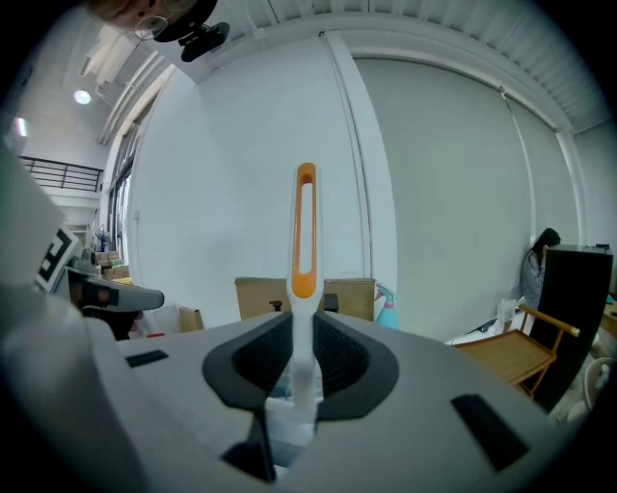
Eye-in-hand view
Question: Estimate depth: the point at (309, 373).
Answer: It's about 94 mm away.

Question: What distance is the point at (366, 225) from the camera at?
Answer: About 515 mm.

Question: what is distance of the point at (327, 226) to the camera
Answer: Close to 554 mm.

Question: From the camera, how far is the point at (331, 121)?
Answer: Close to 528 mm.

